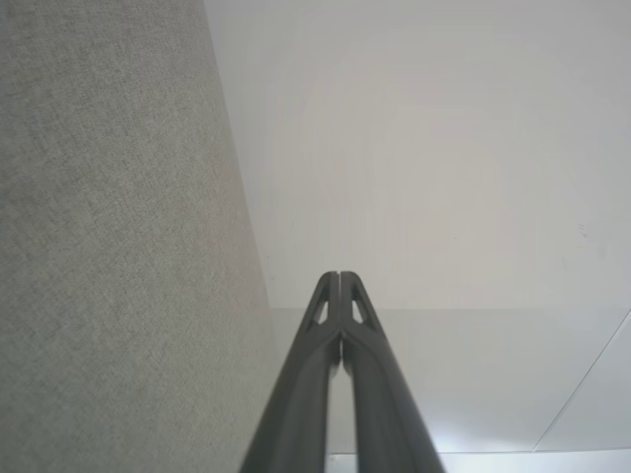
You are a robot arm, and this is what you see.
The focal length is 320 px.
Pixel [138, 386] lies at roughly 0.203 m from the camera.
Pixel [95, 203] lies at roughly 0.170 m from the camera.
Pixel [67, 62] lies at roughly 0.153 m from the camera.
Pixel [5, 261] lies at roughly 0.128 m from the camera.
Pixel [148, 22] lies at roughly 0.214 m from the camera.
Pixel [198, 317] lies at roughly 0.275 m from the camera.
